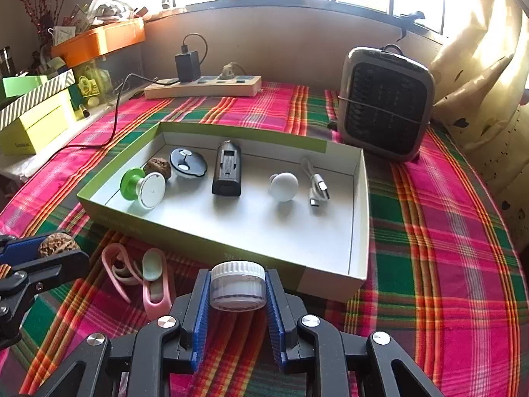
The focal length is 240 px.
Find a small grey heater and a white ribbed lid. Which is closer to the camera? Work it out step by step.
Small grey heater: pixel (385, 103), depth ≈ 20.6 cm
White ribbed lid: pixel (237, 269), depth ≈ 10.5 cm
Compare the depths: 10.5 < 20.6
Answer: white ribbed lid
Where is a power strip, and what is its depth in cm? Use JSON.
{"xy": [202, 86], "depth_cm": 41.6}
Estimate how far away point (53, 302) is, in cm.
15.1
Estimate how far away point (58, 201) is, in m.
0.243
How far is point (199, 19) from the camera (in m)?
0.448
